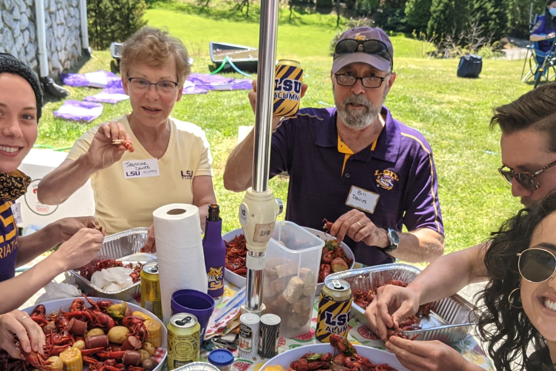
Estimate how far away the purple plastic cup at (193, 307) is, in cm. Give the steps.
Endpoints: (174, 292), (201, 342)
True span ~ 23.1 cm
Span in the image = sqrt((201 - 174)**2 + (342 - 292)**2) = 57 px
Focal length ~ 530 px
Distance = focal length * true span / span in the image = 530 * 23.1 / 57 = 214.8 cm
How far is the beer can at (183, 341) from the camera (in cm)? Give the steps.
Endpoints: (183, 312), (183, 365)
True span ~ 18.5 cm
Span in the image = 365 - 312 = 53 px
Distance = focal length * true span / span in the image = 530 * 18.5 / 53 = 185.0 cm
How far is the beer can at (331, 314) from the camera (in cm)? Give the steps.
Endpoints: (336, 279), (328, 342)
True span ~ 25.4 cm
Span in the image = sqrt((336 - 328)**2 + (342 - 279)**2) = 64 px
Distance = focal length * true span / span in the image = 530 * 25.4 / 64 = 210.3 cm
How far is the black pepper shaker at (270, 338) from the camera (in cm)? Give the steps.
Endpoints: (270, 313), (267, 358)
True span ~ 17.2 cm
Span in the image = sqrt((270 - 267)**2 + (358 - 313)**2) = 45 px
Distance = focal length * true span / span in the image = 530 * 17.2 / 45 = 202.6 cm
